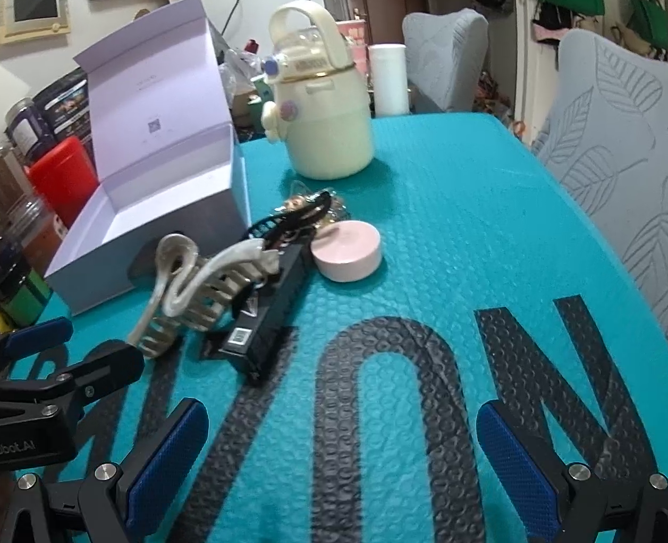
Pixel 332,246 and pixel 524,78: which one is nearer to the camera?
Pixel 332,246

How far would I have to move to get from pixel 332,246 to pixel 448,222 in a straight line? Use mm.
About 105 mm

Could you check if pixel 180,253 is closer to the camera than 400 mm?
Yes

